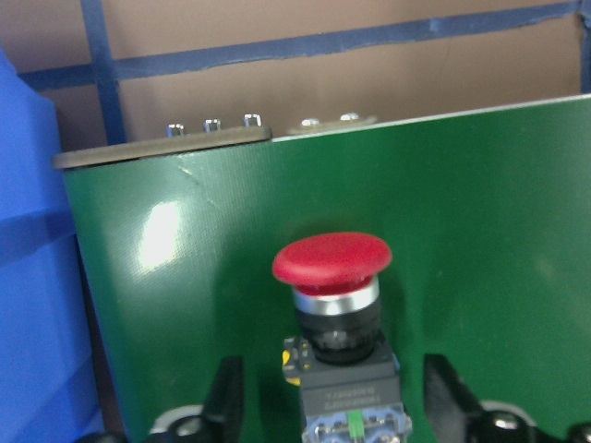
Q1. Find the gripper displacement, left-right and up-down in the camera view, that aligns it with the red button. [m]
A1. Right by 0.001 meters and up by 0.047 meters

